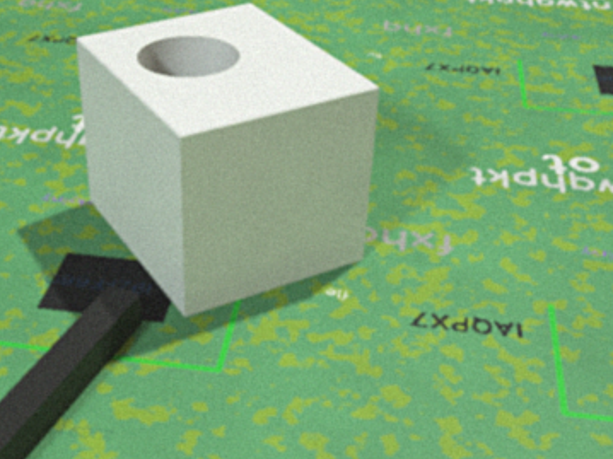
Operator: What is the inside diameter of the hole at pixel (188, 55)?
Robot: 3.0 centimeters
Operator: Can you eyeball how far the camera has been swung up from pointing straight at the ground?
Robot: 57 degrees
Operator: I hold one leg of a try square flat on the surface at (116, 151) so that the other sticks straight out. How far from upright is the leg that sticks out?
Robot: 90 degrees
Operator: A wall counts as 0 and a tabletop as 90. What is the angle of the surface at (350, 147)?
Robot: 0 degrees
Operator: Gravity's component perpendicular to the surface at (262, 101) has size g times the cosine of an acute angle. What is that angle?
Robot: 0 degrees
